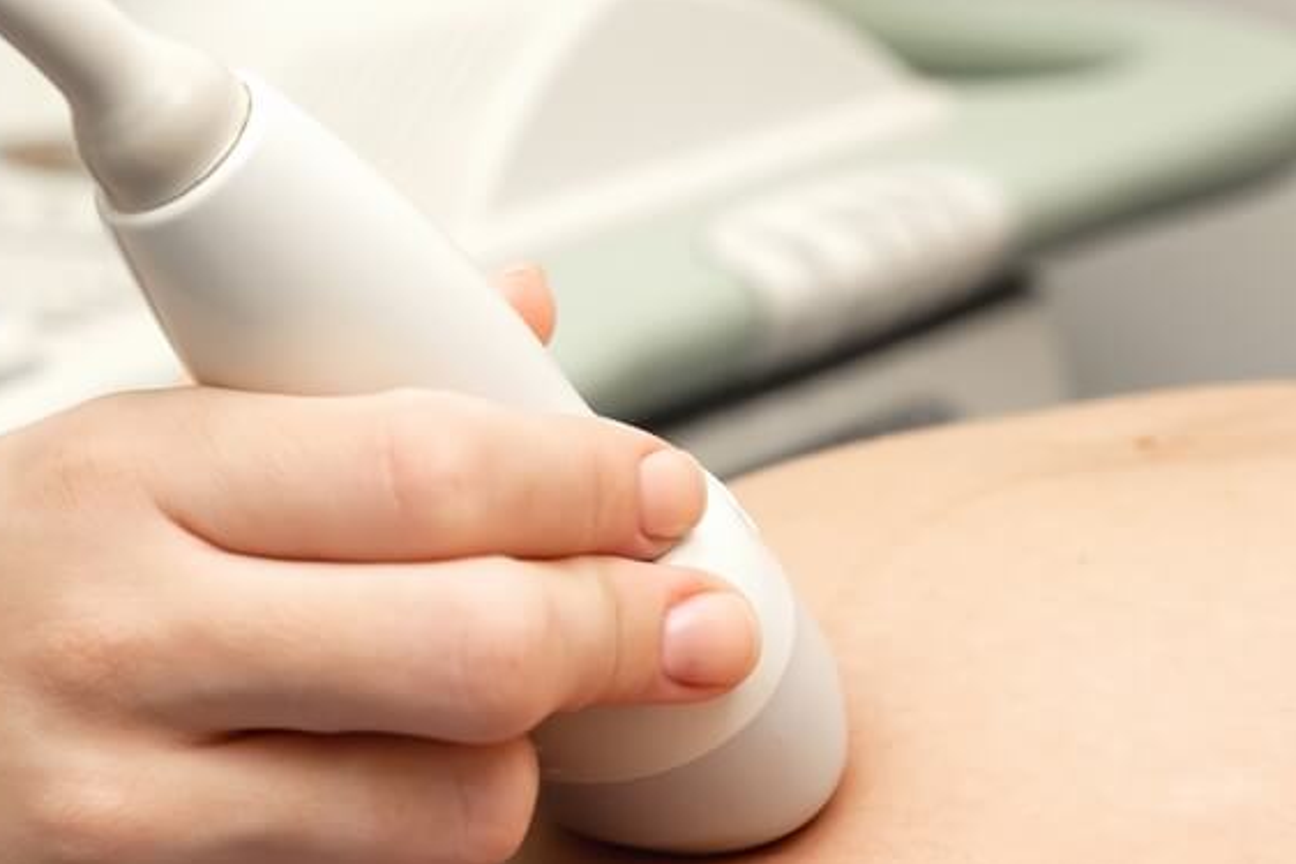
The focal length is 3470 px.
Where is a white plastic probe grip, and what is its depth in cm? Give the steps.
Pixel: (439, 323)
Edge pixels: (217, 171), (805, 821)
Span in pixels = √((805 − 217)² + (821 − 171)²) = 876 px
Physical span ≈ 11.0 cm
Distance from the camera = focal length × physical span / span in pixels = 3470 × 11.0 / 876 = 43.6 cm
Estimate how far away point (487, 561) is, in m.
0.423
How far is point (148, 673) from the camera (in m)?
0.423
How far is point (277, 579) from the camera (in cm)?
42.0
